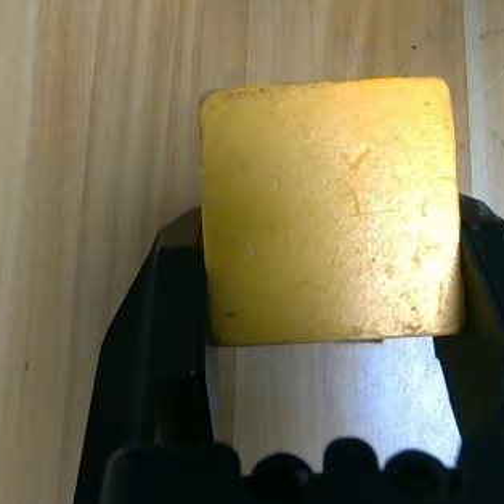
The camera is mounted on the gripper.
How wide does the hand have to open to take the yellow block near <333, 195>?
I'd put it at 4.0 centimeters.
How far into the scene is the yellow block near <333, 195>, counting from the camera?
10.1 centimeters, roughly.
